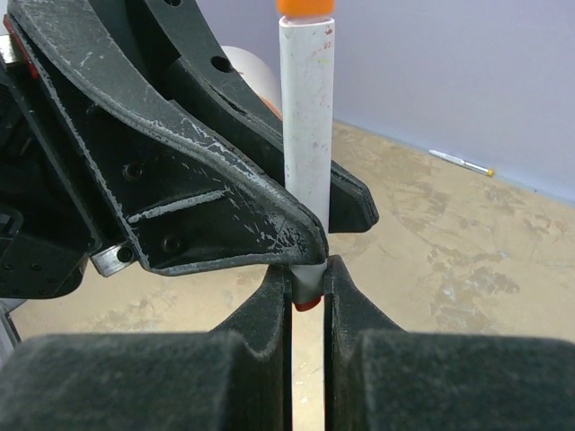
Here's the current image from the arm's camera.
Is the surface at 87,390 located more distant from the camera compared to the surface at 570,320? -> no
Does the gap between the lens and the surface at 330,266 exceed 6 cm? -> yes
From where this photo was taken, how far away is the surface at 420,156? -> approx. 71.9 cm
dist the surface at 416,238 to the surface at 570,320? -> approx. 22.4 cm
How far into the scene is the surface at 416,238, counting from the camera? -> approx. 58.6 cm
